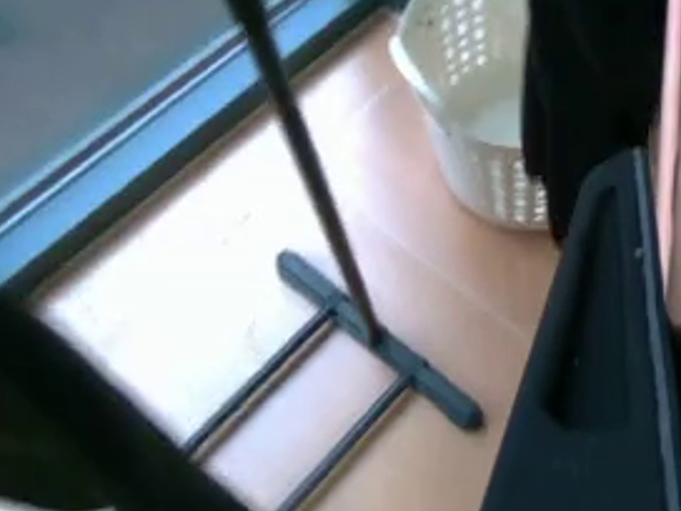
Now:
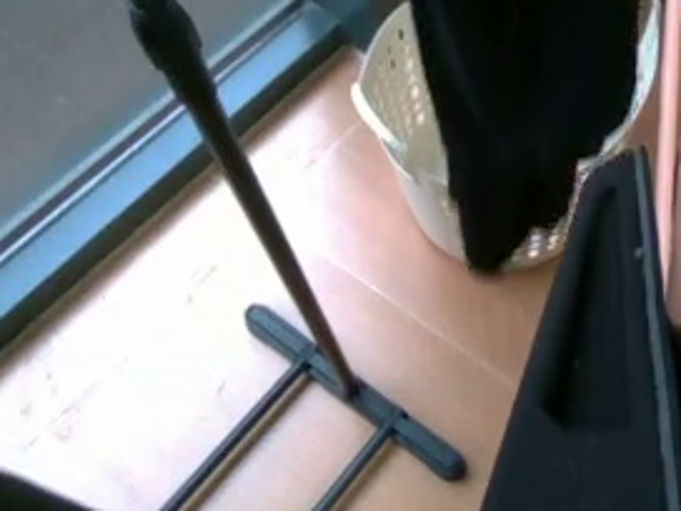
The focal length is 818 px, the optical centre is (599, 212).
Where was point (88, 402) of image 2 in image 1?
[125, 334]
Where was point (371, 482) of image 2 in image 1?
[390, 427]
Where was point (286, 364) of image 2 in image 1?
[313, 310]
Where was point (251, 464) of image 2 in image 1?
[277, 403]
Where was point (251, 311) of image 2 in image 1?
[283, 257]
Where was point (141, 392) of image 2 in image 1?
[175, 328]
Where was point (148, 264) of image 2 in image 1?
[187, 207]
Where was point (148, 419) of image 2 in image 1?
[181, 354]
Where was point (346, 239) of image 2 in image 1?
[377, 193]
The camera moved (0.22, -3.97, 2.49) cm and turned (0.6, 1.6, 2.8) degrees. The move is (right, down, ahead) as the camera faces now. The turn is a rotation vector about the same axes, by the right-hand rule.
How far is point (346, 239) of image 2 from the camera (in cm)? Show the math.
Match in image 1: (377, 193)
Lens distortion: small
With the camera's turn undone = (377, 193) rotated by (-0.6, -1.6, -2.8) degrees = (352, 213)
Disparity in y = 213 - 239 = -26 px
Pixels from centre = 213 - 212 = 1 px
Depth = (focal length * move down - pixels from centre * move ahead) / disparity = (818 * (-3.97) - 1 * 2.49) / (-26) = (-3247.46 - 2.49) / (-26) = -3249.95 / (-26) = 125.0 cm
